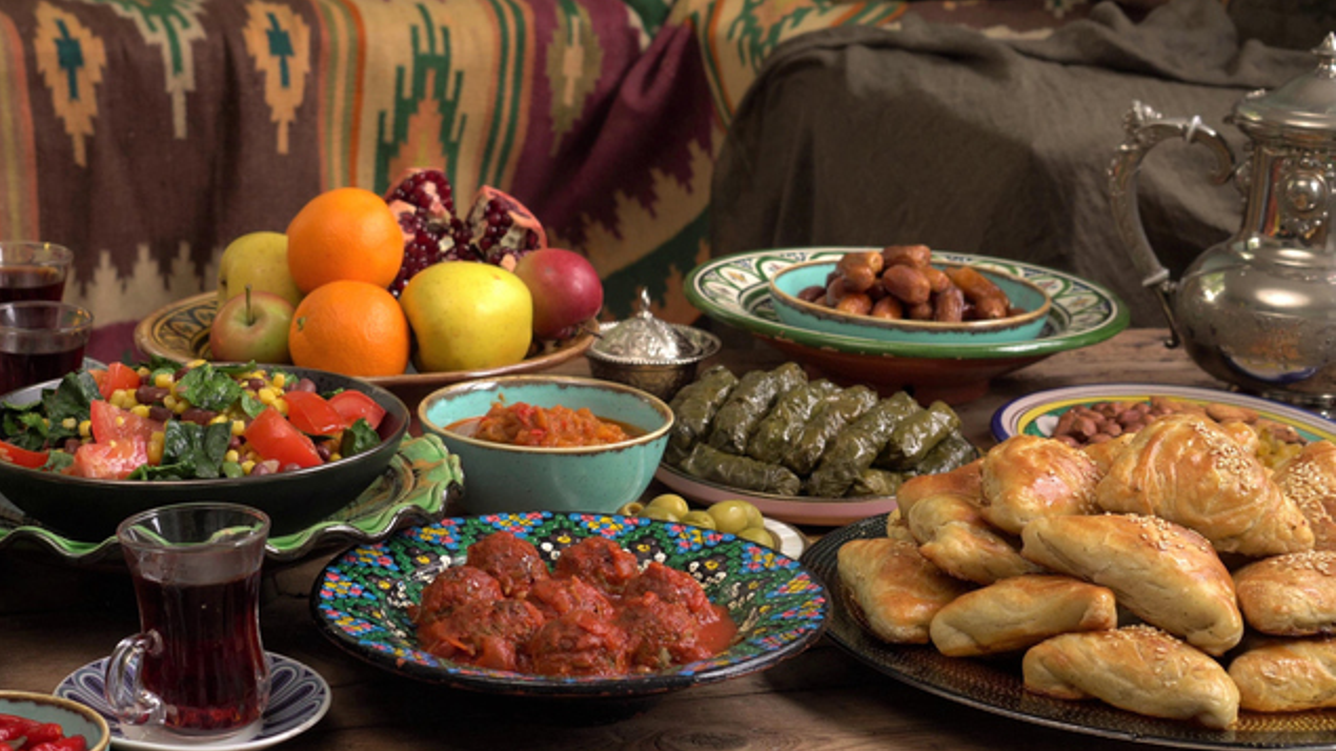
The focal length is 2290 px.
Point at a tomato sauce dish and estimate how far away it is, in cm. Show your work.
Pixel: (569, 604)
Opposite edges: (312, 600), (825, 609)
Size in the image = sqrt((825 - 312)^2 + (609 - 600)^2) = 513 px
Real size ≈ 24.1 cm
Distance from the camera = focal length * real size / size in the image = 2290 * 24.1 / 513 = 107.6 cm
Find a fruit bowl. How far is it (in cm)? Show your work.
Pixel: (411, 388)
Opposite edges: (133, 329), (583, 354)
Size in the image = sqrt((583 - 133)^2 + (354 - 329)^2) = 451 px
Real size ≈ 28.8 cm
Distance from the camera = focal length * real size / size in the image = 2290 * 28.8 / 451 = 146.2 cm
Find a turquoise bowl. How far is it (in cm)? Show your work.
Pixel: (909, 329)
Opposite edges: (773, 303), (1046, 320)
Size in the image = sqrt((1046 - 773)^2 + (320 - 303)^2) = 274 px
Real size ≈ 17.6 cm
Distance from the camera = focal length * real size / size in the image = 2290 * 17.6 / 274 = 147.1 cm
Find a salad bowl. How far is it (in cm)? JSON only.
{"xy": [135, 497], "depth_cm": 108.2}
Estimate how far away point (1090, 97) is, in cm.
209.6
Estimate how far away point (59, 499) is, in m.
1.088
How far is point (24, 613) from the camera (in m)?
1.151
